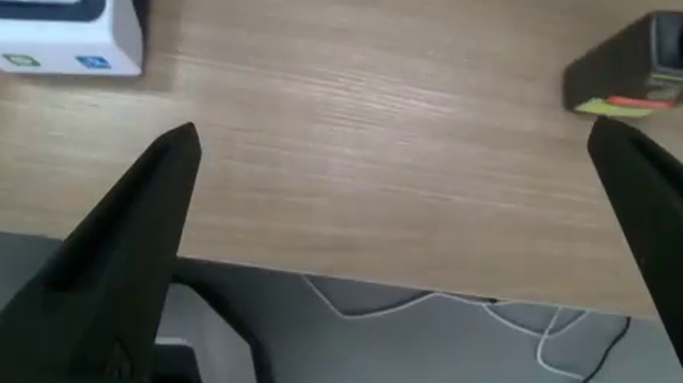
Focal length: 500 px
nearest to cam (pixel <66, 70>|pixel <516, 327>) ... Pixel <66, 70>.
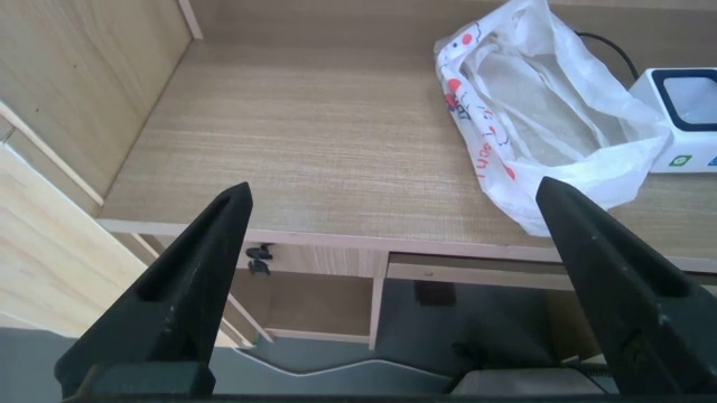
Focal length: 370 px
nearest to cam (pixel <472, 125>|pixel <187, 305>) ... Pixel <187, 305>.
